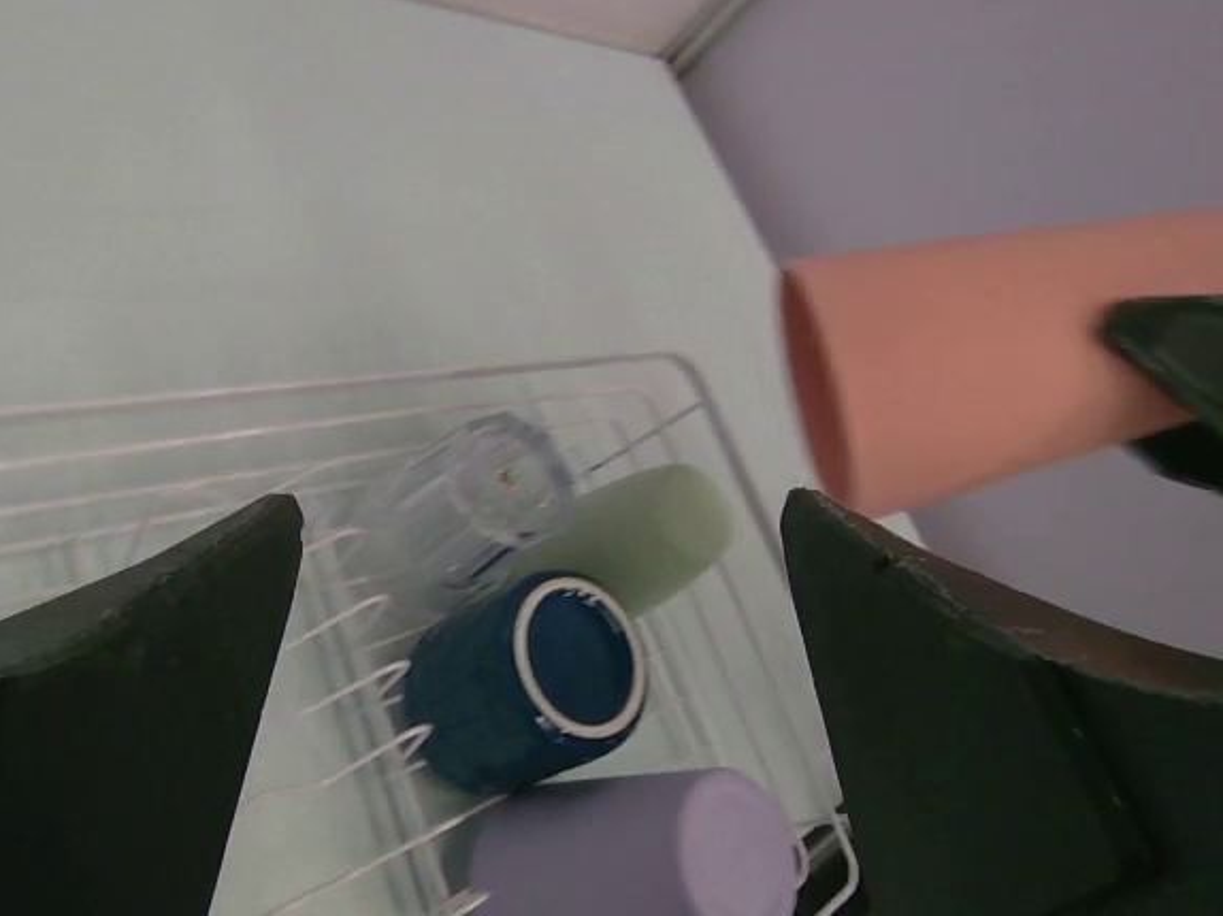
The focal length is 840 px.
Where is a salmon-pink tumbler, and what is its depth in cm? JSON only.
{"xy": [955, 371], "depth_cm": 22.6}
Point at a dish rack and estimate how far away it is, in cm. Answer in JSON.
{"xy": [3, 510], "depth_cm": 35.4}
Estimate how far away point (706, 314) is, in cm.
73.3
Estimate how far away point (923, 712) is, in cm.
9.4
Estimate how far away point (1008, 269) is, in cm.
23.3
